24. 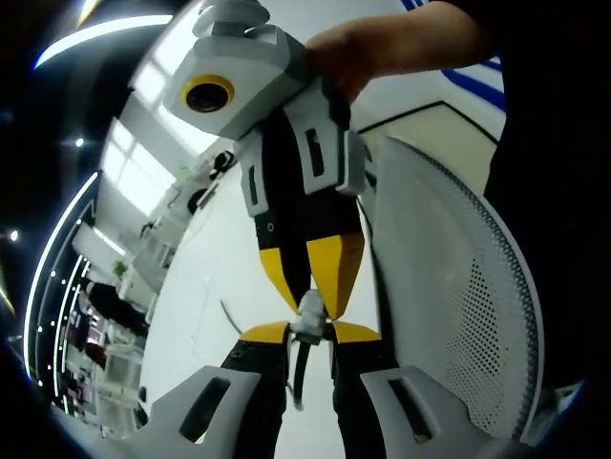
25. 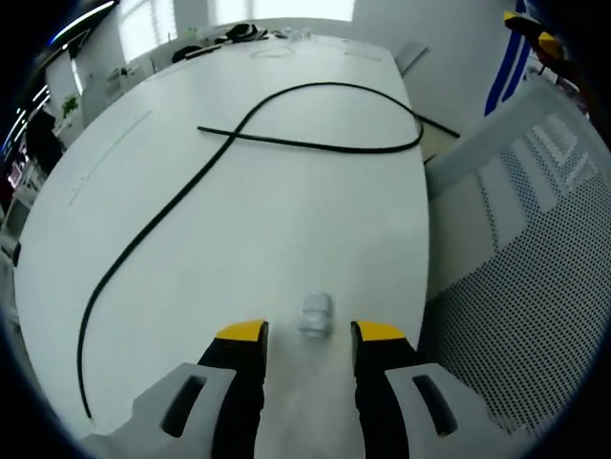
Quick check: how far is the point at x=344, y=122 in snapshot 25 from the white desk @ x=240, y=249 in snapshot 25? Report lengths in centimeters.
24.8 cm
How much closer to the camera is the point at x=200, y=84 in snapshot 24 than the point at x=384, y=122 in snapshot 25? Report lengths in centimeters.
23.4 cm
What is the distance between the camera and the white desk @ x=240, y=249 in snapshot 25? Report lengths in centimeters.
17.4 cm
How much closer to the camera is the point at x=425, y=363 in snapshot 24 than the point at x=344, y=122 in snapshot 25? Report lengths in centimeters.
7.3 cm
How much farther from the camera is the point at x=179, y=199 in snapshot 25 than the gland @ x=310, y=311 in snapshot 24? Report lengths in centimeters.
8.8 cm
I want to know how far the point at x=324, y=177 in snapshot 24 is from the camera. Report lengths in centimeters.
9.0 cm
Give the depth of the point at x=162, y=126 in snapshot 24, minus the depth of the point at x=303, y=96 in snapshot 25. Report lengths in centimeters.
168.2 cm
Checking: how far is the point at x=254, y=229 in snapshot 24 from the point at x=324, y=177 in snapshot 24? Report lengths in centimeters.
62.5 cm
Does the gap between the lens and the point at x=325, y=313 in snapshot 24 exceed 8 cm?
yes
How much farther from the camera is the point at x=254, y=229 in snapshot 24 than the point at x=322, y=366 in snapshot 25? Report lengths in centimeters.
55.3 cm
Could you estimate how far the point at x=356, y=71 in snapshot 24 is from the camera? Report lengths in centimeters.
10.8 cm
